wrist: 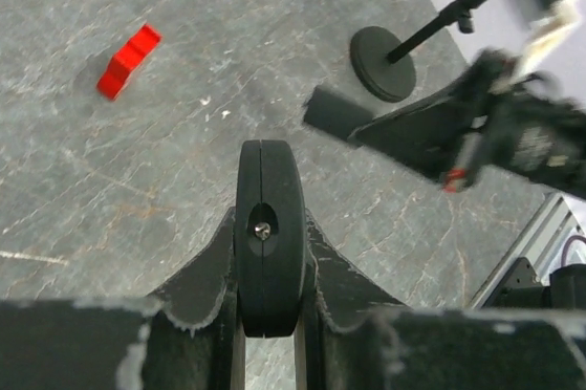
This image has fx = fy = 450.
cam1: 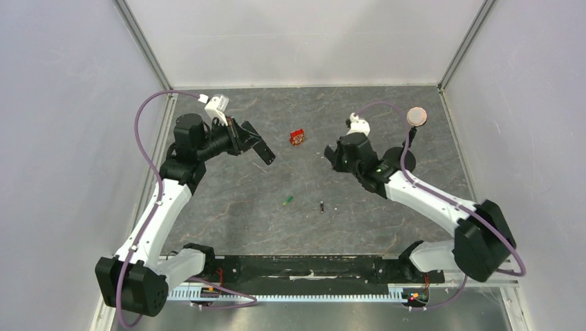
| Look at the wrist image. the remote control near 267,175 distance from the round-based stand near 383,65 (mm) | 570 |
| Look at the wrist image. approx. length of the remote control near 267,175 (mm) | 39 |
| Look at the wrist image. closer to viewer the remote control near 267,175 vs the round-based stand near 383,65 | remote control |
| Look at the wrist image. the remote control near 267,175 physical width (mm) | 14 |
